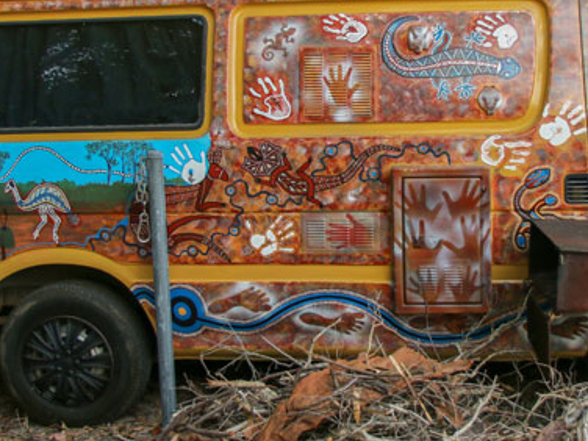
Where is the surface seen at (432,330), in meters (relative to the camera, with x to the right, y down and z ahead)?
(0.66, 0.53, 3.86)

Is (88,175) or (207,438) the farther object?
(88,175)

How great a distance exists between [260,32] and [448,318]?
5.45ft

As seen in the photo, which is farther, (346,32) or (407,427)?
(346,32)

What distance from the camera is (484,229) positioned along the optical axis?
12.2 feet

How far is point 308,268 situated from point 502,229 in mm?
945

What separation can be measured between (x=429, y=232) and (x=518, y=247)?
43 centimetres

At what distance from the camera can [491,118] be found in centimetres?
372

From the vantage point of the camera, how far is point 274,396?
11.5ft

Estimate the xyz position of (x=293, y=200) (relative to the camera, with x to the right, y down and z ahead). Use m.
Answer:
(0.00, -0.09, 3.90)

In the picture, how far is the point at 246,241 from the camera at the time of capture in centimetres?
398

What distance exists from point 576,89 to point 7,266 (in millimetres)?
2910

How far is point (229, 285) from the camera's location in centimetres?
403

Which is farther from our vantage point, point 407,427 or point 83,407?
point 83,407

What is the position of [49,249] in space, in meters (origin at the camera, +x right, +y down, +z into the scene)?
(-1.19, 0.14, 4.17)

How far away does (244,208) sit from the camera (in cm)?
396

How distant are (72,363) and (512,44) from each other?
106 inches

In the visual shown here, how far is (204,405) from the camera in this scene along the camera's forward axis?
3.63 meters

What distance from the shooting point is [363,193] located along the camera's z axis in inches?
151

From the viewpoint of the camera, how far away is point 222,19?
3.99m

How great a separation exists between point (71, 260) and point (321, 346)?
1.30 m
